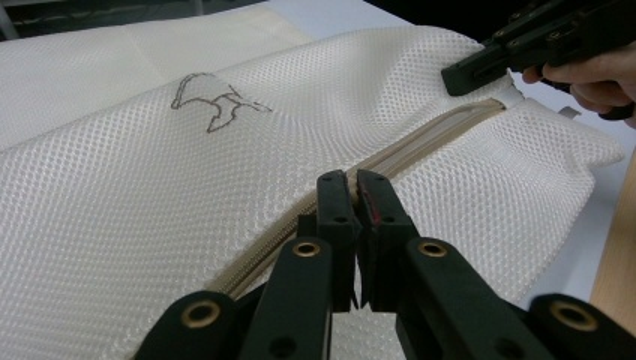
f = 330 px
Find out if the spot at pixel (x=494, y=80) is farther than 10 centimeters from the camera yep
Find out if the spot at pixel (x=296, y=258) is farther than 15 centimeters from the camera nope
Find out if the spot at pixel (x=77, y=272) is farther than 10 centimeters from the camera yep
Find out if the spot at pixel (x=611, y=191) is farther than 50 centimeters from the camera nope
Find out if the spot at pixel (x=191, y=317) is farther than 9 centimeters from the camera nope
Find out if the spot at pixel (x=120, y=66) is farther than 42 centimeters from the camera nope
